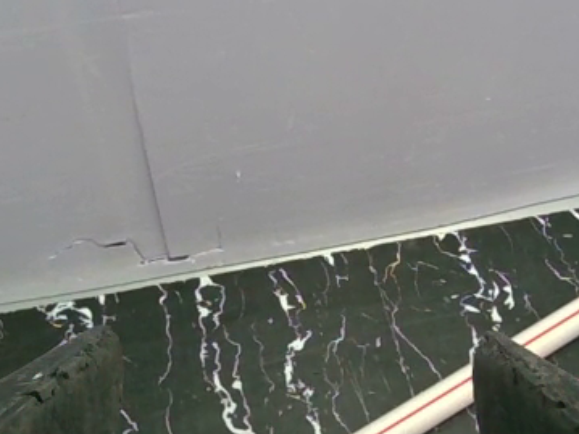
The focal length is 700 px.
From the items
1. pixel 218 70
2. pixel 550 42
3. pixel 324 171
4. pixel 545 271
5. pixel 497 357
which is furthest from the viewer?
pixel 545 271

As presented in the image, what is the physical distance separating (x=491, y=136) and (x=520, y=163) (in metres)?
0.050

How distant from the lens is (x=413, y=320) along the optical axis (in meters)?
0.550

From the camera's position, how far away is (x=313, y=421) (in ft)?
1.639

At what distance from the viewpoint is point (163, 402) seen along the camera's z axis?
1.673ft

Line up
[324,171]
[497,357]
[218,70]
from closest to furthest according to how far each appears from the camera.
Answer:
[497,357] < [218,70] < [324,171]

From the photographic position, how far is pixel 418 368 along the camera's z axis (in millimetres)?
525

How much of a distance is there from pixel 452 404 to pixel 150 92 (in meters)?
0.295

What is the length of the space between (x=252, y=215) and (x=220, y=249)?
0.045 m

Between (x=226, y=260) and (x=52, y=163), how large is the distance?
16.7cm

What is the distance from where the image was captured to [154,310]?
21.94 inches

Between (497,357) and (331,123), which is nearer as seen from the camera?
(497,357)

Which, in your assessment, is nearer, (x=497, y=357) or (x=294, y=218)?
(x=497, y=357)

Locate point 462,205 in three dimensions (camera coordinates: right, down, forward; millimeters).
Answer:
(151, -9, 606)

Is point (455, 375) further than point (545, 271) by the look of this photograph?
No

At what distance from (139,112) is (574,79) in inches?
12.77

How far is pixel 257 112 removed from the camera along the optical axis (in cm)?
48.4

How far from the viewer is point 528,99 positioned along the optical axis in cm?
53.5

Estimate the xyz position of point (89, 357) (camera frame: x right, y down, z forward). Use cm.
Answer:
(-3.6, 2.5, 12.6)

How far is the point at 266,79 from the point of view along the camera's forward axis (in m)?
0.465

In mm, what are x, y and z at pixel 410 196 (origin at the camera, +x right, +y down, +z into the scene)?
(102, -17, 586)

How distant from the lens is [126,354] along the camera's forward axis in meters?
0.534

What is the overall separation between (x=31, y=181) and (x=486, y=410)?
41.9cm
